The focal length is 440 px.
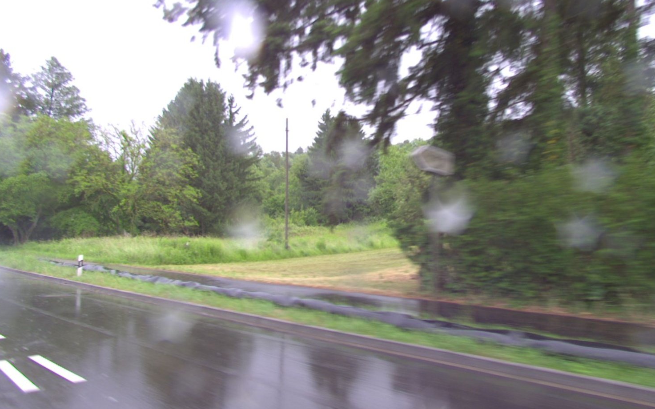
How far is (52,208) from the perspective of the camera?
4692 cm

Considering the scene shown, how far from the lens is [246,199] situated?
203 ft

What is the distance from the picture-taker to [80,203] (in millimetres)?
47640

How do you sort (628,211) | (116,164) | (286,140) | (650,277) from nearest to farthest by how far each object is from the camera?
(650,277), (628,211), (286,140), (116,164)

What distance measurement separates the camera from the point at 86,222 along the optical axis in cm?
4423

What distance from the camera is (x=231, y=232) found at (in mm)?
58900

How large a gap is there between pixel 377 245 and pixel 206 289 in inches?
1423

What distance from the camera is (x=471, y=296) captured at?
9508 millimetres

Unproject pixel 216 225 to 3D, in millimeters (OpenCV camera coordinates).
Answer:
(-13699, 2613, 56045)

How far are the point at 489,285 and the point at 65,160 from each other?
46960 mm

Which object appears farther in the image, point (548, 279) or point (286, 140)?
point (286, 140)

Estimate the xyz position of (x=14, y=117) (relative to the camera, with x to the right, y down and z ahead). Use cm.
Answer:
(-3557, -954, 5379)

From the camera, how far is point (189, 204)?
54.1 meters

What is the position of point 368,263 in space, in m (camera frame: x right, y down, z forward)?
(2.67, 3.66, 28.10)

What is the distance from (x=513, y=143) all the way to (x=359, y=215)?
65.4 m

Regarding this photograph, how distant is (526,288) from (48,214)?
1951 inches

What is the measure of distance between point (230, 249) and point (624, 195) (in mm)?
27011

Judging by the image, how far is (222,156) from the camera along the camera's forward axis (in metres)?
58.9

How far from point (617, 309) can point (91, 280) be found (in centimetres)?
1502

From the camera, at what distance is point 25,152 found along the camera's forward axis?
139ft

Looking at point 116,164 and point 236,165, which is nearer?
point 116,164

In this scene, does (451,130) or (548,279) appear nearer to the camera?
(548,279)

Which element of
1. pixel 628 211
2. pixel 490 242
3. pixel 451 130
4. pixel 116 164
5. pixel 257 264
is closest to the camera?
pixel 628 211
